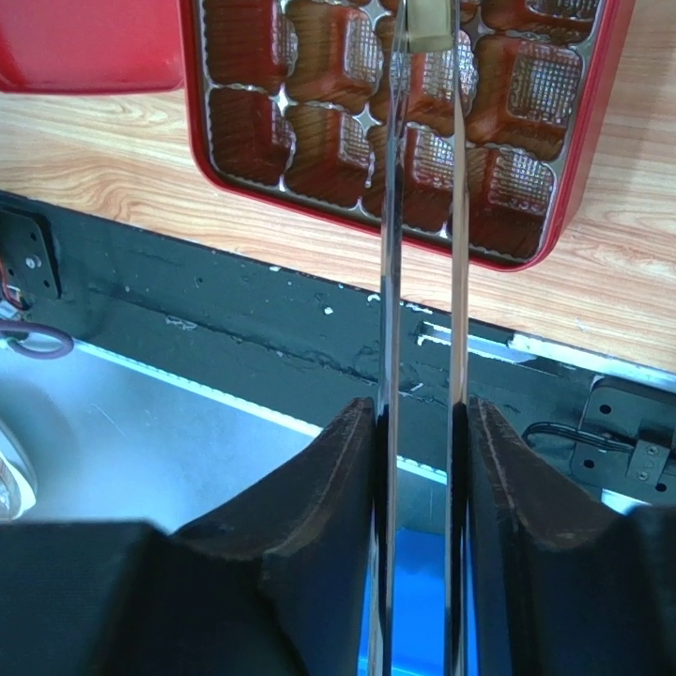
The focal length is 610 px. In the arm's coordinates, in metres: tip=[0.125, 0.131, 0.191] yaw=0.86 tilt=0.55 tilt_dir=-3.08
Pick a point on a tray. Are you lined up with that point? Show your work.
Tray: pixel (286, 57)
Spot straight below the gripper: (536, 244)
Offset right in the image ≈ -0.127 m
Offset up in the image ≈ 0.068 m
Image right, in the arm's axes = (cos(yaw), sin(yaw)) = (cos(0.86), sin(0.86)) = (0.652, 0.758)
Image up, in the arm's axes = (-sin(yaw), cos(yaw)) = (-0.758, 0.652)
Move = offset right * image right + offset up * image up = -0.127 * (0.652, 0.758) + 0.068 * (-0.758, 0.652) = (-0.134, -0.052) m
New position = tip + move = (0.125, 0.131) + (-0.134, -0.052) = (-0.009, 0.079) m
Length of the move = sqrt((-0.134)^2 + (-0.052)^2) = 0.144 m
Lined up (within 0.02 m)? 0.144 >= 0.02, so no
